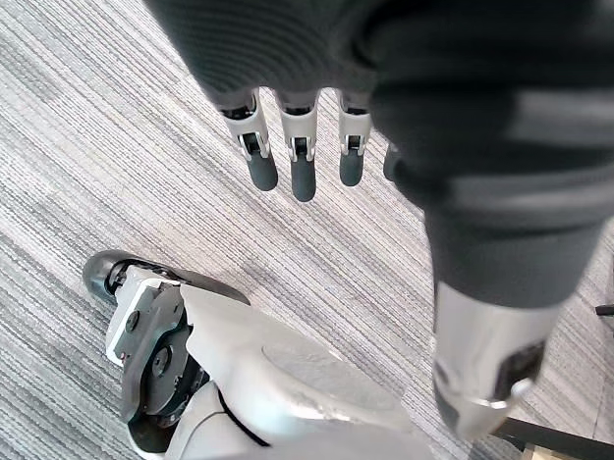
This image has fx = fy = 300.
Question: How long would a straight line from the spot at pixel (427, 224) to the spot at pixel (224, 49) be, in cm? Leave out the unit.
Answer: 6.2

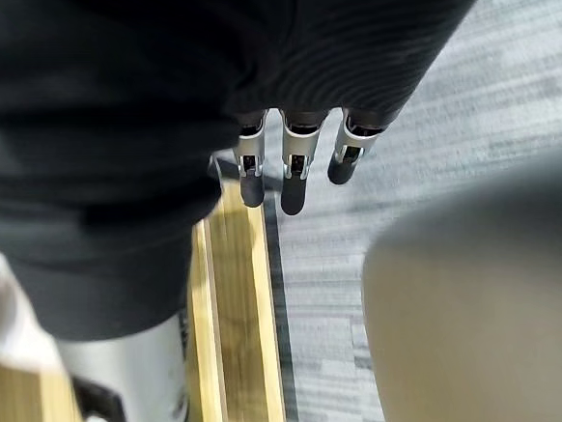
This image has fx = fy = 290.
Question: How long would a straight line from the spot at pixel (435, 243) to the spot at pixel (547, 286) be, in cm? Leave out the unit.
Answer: 6.7

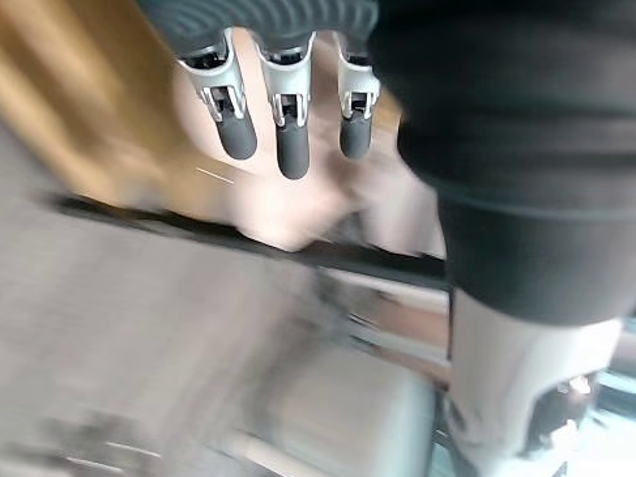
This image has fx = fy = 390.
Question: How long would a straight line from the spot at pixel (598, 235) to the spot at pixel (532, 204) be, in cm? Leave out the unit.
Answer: 1.8

